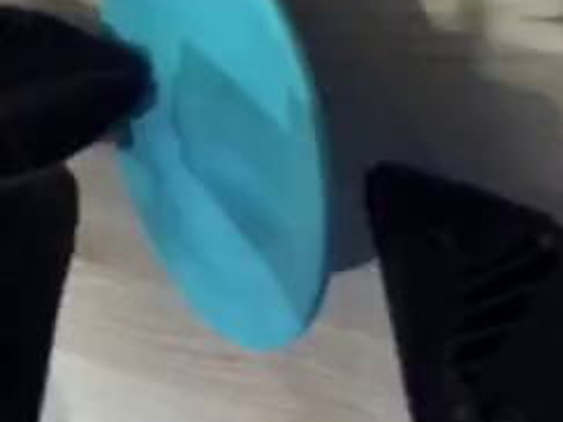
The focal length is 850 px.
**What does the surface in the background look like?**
It is a pale, light-coloured surface with faint streaks, partly covered by a dark shadow.

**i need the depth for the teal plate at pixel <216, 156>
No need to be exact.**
21 cm

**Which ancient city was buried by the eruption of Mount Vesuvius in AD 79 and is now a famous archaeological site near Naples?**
The city was Pompeii.

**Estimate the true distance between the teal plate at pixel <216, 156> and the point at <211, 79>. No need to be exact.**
2 cm

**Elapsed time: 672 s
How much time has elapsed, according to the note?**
672 seconds

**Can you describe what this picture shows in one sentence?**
A blurry close-up shows a tilted, bright blue plate-like object between black gripper fingers, above a pale surface.

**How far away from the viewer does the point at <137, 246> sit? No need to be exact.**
29 cm

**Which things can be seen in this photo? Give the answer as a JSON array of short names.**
["round blue object like a plate", "black gripper fingers", "pale surface with faint streaks"]

